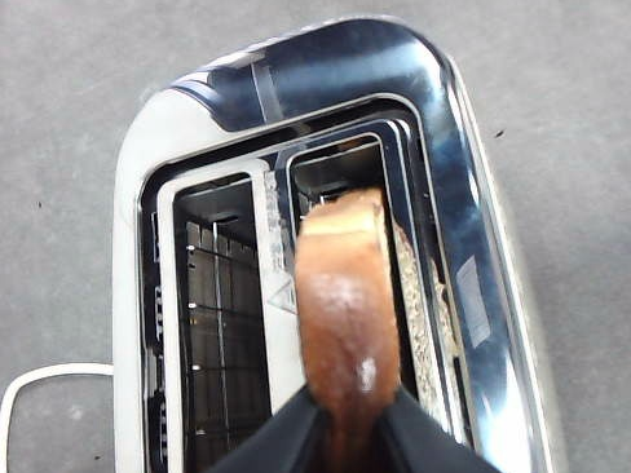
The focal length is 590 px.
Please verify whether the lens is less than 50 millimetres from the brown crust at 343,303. no
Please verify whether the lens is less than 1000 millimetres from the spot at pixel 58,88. yes
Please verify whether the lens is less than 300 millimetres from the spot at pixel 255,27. no
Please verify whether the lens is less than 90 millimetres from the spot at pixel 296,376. no
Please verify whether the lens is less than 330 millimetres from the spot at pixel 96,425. no
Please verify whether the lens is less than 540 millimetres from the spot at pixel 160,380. yes
